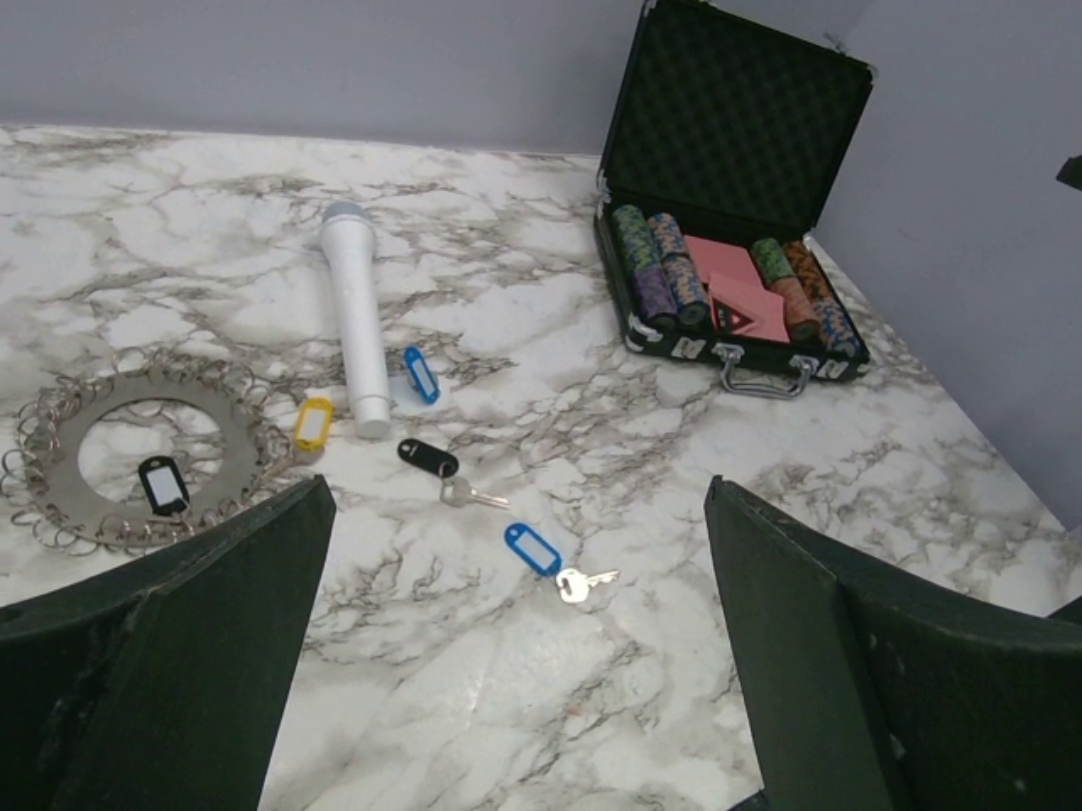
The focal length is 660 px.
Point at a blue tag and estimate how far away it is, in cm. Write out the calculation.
Position in the image: (528, 544)
Edges: (508, 527), (558, 572)
Size in pixels = sqrt((558 - 508)^2 + (572 - 527)^2) = 67 px
Real size ≈ 4.9 cm
Distance = focal length * real size / size in pixels = 660 * 4.9 / 67 = 48.3 cm
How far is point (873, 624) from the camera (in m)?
0.08
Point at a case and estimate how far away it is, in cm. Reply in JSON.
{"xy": [737, 114], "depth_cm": 75.4}
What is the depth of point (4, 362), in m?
0.44
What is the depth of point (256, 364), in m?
0.51
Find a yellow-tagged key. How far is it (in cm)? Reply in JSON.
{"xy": [313, 421], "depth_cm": 48.9}
